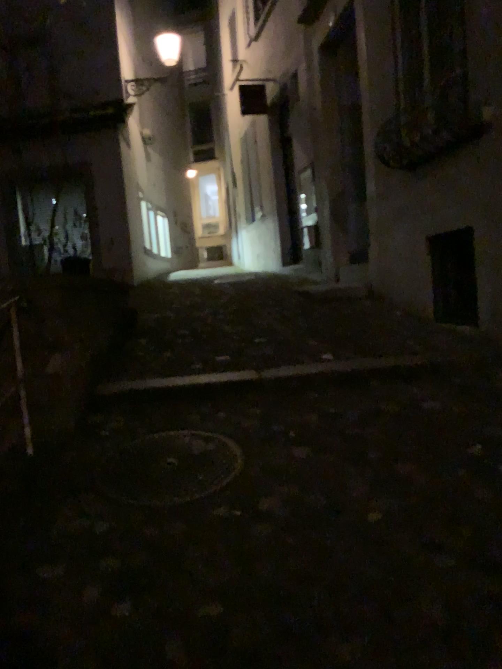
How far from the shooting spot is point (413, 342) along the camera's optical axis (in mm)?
4102

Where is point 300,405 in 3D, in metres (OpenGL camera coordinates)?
(0.30, -0.45, -3.18)

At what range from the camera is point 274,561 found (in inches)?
74.5

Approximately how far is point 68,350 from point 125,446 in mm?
635

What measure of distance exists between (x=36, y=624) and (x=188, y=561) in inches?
19.9

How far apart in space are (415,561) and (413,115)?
3163 millimetres

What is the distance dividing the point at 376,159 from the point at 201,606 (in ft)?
13.4

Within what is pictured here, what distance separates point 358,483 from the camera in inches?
93.3

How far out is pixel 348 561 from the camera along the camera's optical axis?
188 cm

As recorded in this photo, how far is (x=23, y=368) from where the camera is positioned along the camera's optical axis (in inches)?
113

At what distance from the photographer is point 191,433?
9.48 ft

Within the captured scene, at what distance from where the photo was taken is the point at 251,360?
3910 millimetres

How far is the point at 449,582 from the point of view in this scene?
5.82 ft

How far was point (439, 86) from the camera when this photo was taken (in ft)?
12.5

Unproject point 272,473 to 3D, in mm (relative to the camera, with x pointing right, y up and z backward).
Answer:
(100, -661, -2471)

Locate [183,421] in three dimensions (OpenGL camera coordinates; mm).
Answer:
(-374, -523, -3049)

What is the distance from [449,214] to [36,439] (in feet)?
11.0
